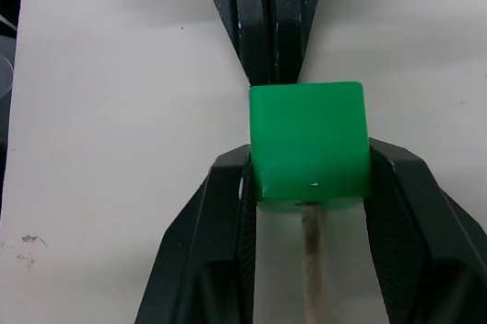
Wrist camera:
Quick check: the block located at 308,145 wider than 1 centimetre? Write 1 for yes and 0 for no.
1
